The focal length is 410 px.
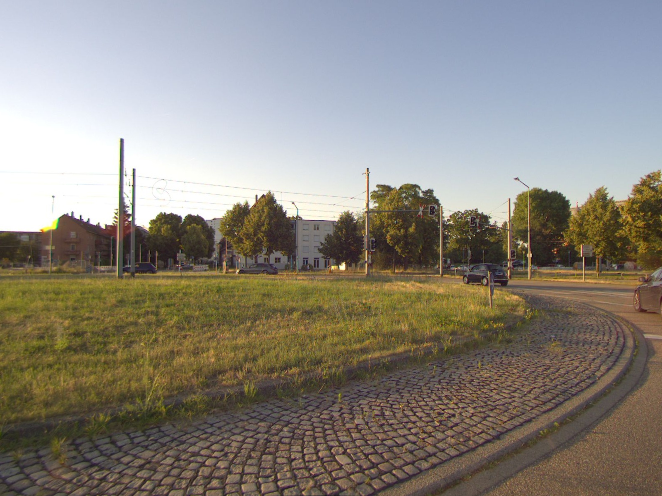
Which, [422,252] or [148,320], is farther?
[422,252]

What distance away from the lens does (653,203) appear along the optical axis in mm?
36010

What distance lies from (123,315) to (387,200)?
4985 centimetres

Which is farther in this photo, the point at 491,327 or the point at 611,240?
the point at 611,240

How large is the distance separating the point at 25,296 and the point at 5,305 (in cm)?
118

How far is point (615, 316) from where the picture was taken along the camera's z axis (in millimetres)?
10826

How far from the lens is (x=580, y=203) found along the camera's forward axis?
1917 inches

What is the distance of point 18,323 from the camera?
6813mm

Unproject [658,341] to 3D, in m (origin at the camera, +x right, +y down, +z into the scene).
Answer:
(6.07, 1.67, 7.73)

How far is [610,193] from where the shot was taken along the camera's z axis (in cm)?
4705

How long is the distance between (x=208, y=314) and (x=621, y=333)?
27.1ft

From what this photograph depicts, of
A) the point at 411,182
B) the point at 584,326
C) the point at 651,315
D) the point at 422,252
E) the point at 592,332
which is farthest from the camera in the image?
the point at 422,252

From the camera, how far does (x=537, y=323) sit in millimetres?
8943

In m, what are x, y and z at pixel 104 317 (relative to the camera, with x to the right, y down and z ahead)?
(-4.15, 1.23, 7.33)

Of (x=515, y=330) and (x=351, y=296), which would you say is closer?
(x=515, y=330)

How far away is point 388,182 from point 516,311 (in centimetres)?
5628

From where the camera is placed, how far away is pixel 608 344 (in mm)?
7110

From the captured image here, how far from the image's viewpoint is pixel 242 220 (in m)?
62.4

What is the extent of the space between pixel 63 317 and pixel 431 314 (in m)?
7.05

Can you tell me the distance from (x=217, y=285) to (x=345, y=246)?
53669 millimetres

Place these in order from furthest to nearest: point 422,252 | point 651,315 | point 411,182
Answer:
point 422,252 > point 411,182 > point 651,315

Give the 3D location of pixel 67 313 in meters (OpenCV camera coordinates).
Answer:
(-5.16, 1.23, 7.82)

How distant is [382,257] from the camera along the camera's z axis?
76410 millimetres
